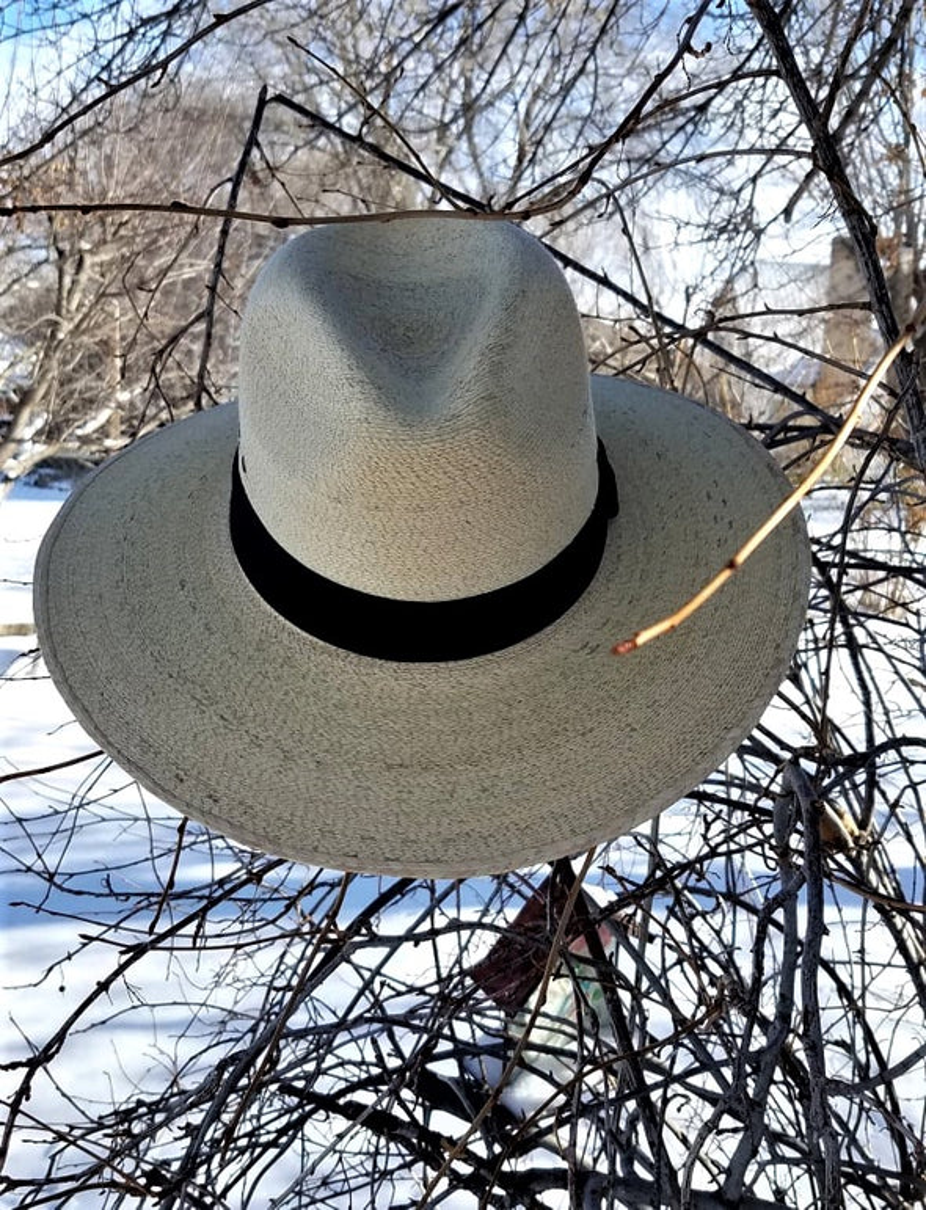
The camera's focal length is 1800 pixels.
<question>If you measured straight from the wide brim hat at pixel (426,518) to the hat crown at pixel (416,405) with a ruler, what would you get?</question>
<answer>1.8 inches</answer>
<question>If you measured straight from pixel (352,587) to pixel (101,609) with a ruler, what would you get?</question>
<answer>5.7 inches</answer>
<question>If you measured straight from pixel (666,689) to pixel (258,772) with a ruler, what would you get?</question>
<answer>7.1 inches</answer>
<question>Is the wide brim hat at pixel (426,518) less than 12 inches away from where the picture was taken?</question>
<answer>No</answer>
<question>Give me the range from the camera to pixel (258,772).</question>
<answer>30.0 inches</answer>
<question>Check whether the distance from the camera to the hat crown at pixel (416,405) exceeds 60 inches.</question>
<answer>No</answer>
